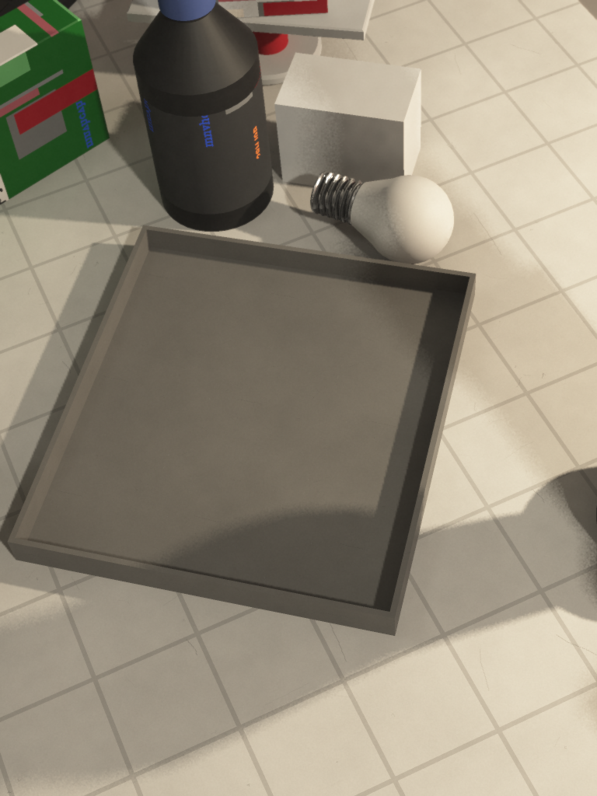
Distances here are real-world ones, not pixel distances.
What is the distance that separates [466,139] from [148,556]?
1.103ft

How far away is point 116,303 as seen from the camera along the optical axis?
759 millimetres

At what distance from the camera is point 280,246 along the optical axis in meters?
0.774

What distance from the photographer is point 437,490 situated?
0.694 metres

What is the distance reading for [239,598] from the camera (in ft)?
2.158

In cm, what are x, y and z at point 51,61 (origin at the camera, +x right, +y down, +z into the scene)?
(-14.2, -19.3, 79.0)

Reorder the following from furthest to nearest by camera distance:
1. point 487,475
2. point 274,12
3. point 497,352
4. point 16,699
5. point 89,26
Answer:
point 89,26
point 274,12
point 497,352
point 487,475
point 16,699

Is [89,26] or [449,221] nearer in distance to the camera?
[449,221]

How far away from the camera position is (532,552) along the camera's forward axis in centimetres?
66.9

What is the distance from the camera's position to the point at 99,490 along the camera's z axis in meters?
0.704

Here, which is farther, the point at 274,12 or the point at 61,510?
the point at 274,12

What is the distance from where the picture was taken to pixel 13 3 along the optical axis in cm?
92.8

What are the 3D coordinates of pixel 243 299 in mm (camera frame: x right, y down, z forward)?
(-31, -55, 772)

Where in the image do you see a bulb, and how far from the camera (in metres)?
(389, 213), 0.748 metres

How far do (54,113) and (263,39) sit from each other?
0.487 ft

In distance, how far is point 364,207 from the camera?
76.1 centimetres

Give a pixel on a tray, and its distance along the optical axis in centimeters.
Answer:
(254, 427), 72.0 centimeters

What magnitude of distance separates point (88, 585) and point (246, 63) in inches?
11.26

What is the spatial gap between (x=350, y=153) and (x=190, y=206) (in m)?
0.097
